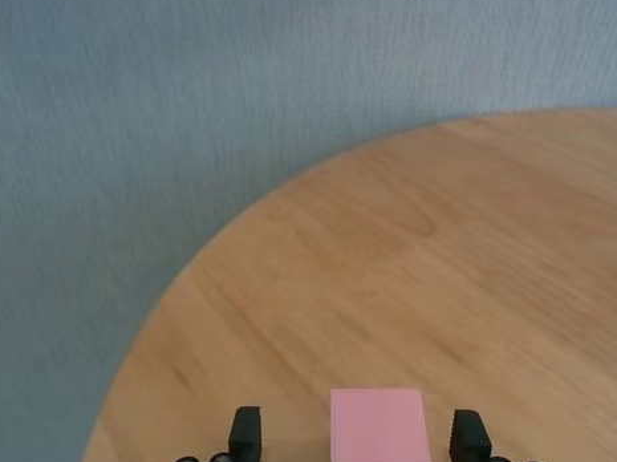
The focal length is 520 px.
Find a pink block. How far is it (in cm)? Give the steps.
Position in the image: (378, 434)
Opposite edges: (332, 451), (429, 451)
Apparent span = 429 − 332 = 97 px
True span ≈ 3.0 cm
Distance from the camera = focal length × true span ÷ apparent span = 520 × 3.0 ÷ 97 = 16.1 cm
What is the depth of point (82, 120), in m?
0.38
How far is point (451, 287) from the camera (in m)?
0.26
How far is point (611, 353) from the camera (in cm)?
22.7
